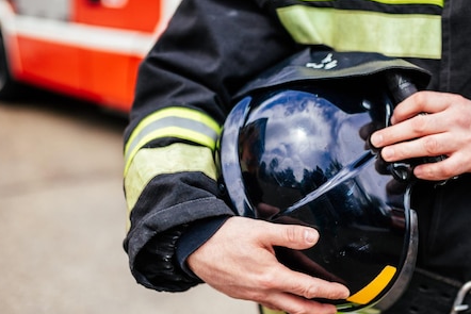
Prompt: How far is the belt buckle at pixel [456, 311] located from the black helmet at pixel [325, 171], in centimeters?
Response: 22.6 cm

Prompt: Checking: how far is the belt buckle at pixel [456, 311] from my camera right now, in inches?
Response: 43.4 in

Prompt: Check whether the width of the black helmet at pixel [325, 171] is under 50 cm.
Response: yes

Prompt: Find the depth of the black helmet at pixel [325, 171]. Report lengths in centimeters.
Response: 103.5 cm

